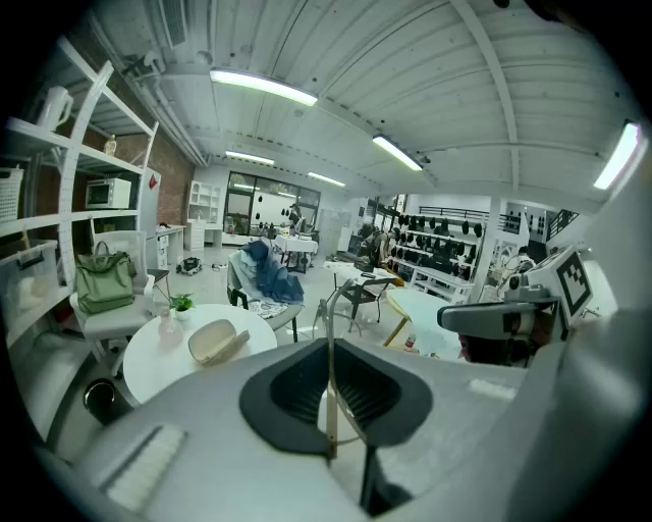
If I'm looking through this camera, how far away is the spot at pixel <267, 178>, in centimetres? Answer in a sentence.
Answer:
The spot at pixel <267, 178> appears at a camera distance of 448.2 cm.
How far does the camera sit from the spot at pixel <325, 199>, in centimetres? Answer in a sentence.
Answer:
The estimated depth of the spot at pixel <325, 199> from the camera is 486.7 cm.
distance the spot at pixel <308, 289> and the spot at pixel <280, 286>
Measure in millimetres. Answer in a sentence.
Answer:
distance from the spot at pixel <308, 289> to the spot at pixel <280, 286> is roughly 1438 mm
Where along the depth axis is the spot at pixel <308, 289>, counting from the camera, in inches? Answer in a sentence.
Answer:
In camera coordinates, the spot at pixel <308, 289> has a depth of 100.9 in.
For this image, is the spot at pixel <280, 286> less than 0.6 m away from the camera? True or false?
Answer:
false
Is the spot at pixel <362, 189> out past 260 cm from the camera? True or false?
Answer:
true
